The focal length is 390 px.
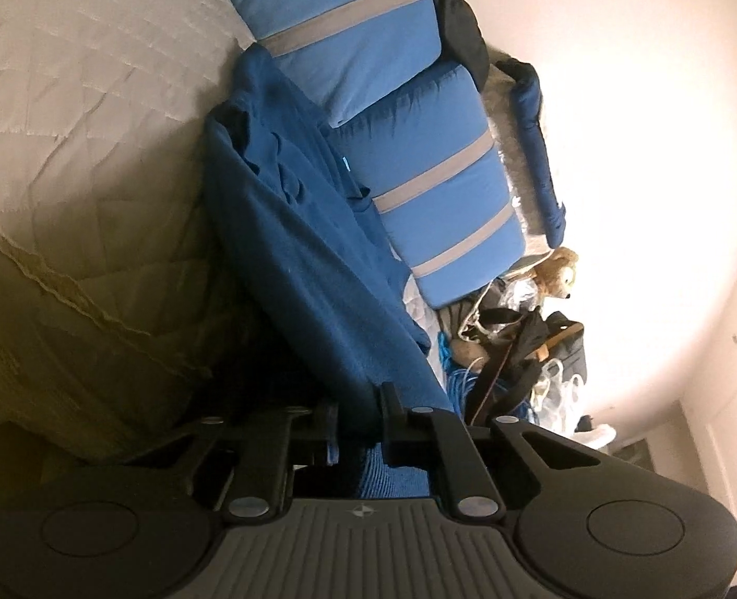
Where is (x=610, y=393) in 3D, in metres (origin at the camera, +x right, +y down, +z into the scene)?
(1.739, 0.667, 2.316)

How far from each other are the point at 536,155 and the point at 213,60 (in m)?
0.76

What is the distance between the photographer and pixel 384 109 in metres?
0.65

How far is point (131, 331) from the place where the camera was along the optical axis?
189 millimetres

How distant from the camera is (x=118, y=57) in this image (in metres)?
0.22

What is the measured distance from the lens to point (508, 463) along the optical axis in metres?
0.08

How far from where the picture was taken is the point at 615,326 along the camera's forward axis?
175.7cm

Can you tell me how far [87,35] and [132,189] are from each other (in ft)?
0.48

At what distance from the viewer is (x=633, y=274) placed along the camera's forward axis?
4.884 ft

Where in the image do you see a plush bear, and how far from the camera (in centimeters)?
(556, 273), 128.8 centimeters

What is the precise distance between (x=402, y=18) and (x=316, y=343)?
627 millimetres

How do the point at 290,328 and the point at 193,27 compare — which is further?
the point at 193,27

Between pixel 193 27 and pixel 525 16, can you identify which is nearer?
pixel 193 27

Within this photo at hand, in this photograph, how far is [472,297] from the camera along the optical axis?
1038mm

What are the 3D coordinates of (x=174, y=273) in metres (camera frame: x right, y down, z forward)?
(-0.130, -0.017, 0.236)

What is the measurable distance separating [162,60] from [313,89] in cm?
33.7

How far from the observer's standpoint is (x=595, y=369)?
6.655 ft

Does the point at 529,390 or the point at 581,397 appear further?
the point at 581,397
